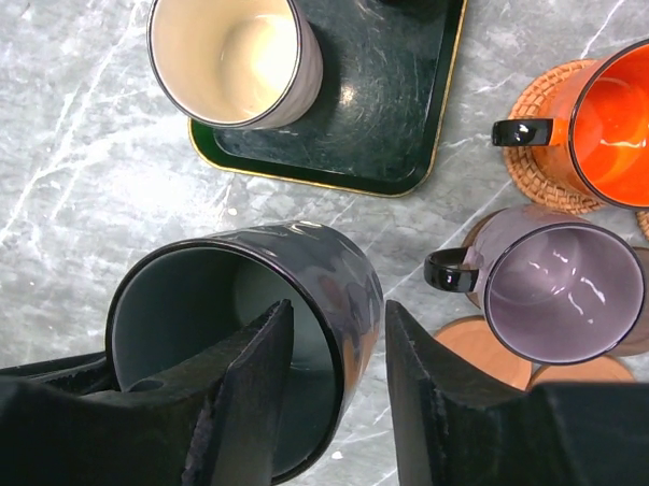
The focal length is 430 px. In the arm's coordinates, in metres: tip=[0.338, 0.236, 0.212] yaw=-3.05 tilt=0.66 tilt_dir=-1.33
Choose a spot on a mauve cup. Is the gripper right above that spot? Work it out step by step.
Mauve cup: pixel (558, 282)
Going straight down, the gripper lands at: (337, 308)
Error right in the picture: about 0.141 m
Error up in the picture: about -0.041 m, ignoring height (the point only appears above the landing spot because of the viewpoint)
Picture right, in the arm's axes = (cos(yaw), sin(yaw)) = (cos(-3.05), sin(-3.05)) = (-0.996, -0.091)
Picture up, in the arm's axes = (-sin(yaw), cos(yaw)) = (0.091, -0.996)
Move = error right * picture right + error up * picture up = 0.141 * (-0.996, -0.091) + (-0.041) * (0.091, -0.996) = (-0.144, 0.028) m
New position = tip + move = (0.338, 0.236) + (-0.144, 0.028) = (0.194, 0.264) m
Distance to move = sqrt((-0.144)^2 + 0.028^2) = 0.147 m
Lined up (within 0.02 m)? 0.147 >= 0.02, so no
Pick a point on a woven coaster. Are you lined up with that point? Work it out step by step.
Woven coaster: pixel (532, 182)
Going straight down, the gripper lands at: (337, 308)
Error right in the picture: about 0.116 m
Error up in the picture: about 0.035 m
Picture right, in the arm's axes = (cos(yaw), sin(yaw)) = (cos(-3.05), sin(-3.05)) = (-0.996, -0.091)
Picture up, in the arm's axes = (-sin(yaw), cos(yaw)) = (0.091, -0.996)
Move = error right * picture right + error up * picture up = 0.116 * (-0.996, -0.091) + 0.035 * (0.091, -0.996) = (-0.112, -0.045) m
New position = tip + move = (0.338, 0.236) + (-0.112, -0.045) = (0.226, 0.191) m
Distance to move = sqrt((-0.112)^2 + (-0.045)^2) = 0.121 m
Lined up (within 0.02 m)? 0.121 >= 0.02, so no
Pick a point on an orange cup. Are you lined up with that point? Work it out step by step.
Orange cup: pixel (608, 137)
Going straight down, the gripper lands at: (337, 308)
Error right in the picture: about 0.163 m
Error up in the picture: about 0.066 m
Picture right, in the arm's axes = (cos(yaw), sin(yaw)) = (cos(-3.05), sin(-3.05)) = (-0.996, -0.091)
Picture up, in the arm's axes = (-sin(yaw), cos(yaw)) = (0.091, -0.996)
Move = error right * picture right + error up * picture up = 0.163 * (-0.996, -0.091) + 0.066 * (0.091, -0.996) = (-0.156, -0.081) m
New position = tip + move = (0.338, 0.236) + (-0.156, -0.081) = (0.182, 0.155) m
Distance to move = sqrt((-0.156)^2 + (-0.081)^2) = 0.176 m
Lined up (within 0.02 m)? 0.176 >= 0.02, so no
